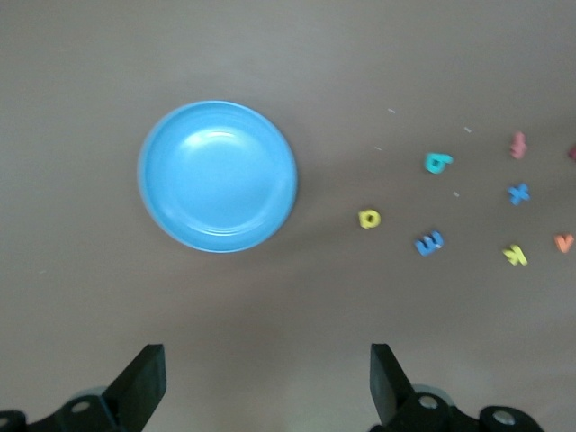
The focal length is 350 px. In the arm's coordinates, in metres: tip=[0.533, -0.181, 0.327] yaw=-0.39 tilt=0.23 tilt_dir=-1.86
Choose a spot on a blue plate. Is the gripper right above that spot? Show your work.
Blue plate: at (219, 177)
Going straight down, the gripper lands at: (277, 193)
Offset right in the image ≈ -0.076 m
Offset up in the image ≈ 0.023 m
Image right, in the arm's axes = (cos(yaw), sin(yaw)) = (cos(-0.39), sin(-0.39)) = (0.925, -0.380)
Image up, in the arm's axes = (-sin(yaw), cos(yaw)) = (0.380, 0.925)
Move = offset right * image right + offset up * image up = -0.076 * (0.925, -0.380) + 0.023 * (0.380, 0.925) = (-0.062, 0.050) m
New position = tip + move = (0.533, -0.181) + (-0.062, 0.050) = (0.471, -0.131) m
Length of the move = sqrt((-0.062)^2 + 0.050^2) = 0.080 m
Lined up (within 0.02 m)? 0.080 >= 0.02, so no
